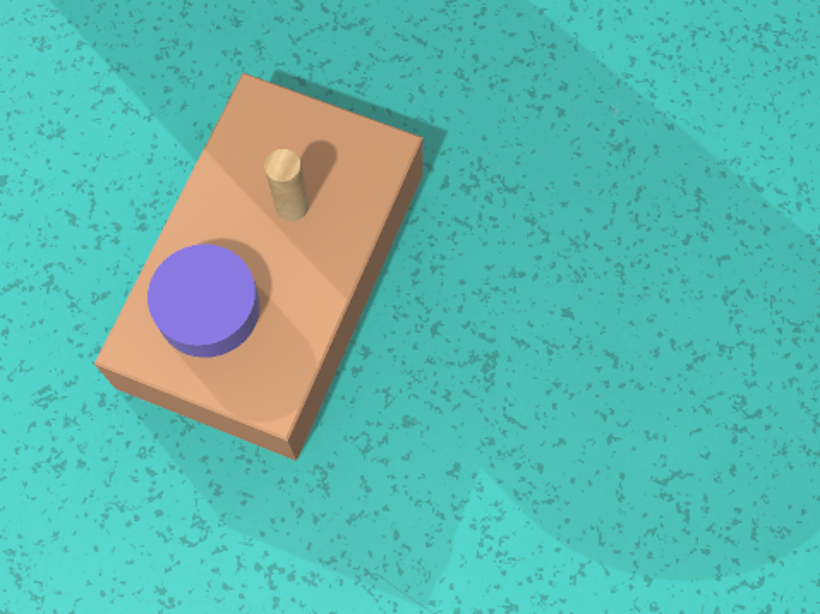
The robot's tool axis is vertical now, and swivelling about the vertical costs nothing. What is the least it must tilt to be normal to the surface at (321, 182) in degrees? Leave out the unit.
0
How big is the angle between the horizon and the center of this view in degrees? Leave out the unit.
71
